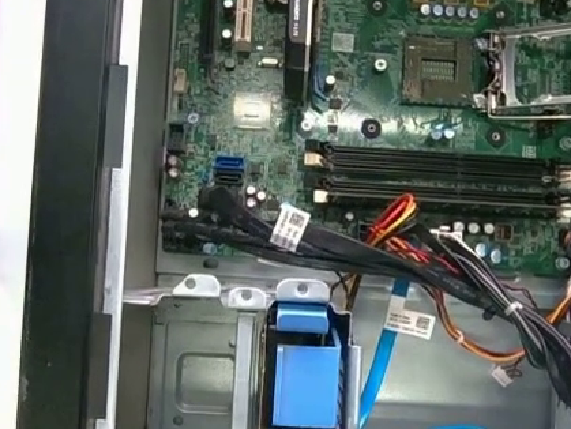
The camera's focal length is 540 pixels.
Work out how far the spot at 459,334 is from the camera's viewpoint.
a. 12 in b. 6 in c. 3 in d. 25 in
a
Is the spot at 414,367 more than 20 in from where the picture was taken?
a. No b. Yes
a
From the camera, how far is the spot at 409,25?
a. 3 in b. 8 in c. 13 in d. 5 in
c
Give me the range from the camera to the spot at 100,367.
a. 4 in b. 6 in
b
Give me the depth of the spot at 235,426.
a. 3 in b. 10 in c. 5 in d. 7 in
d
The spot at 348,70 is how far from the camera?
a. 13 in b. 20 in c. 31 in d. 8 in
a
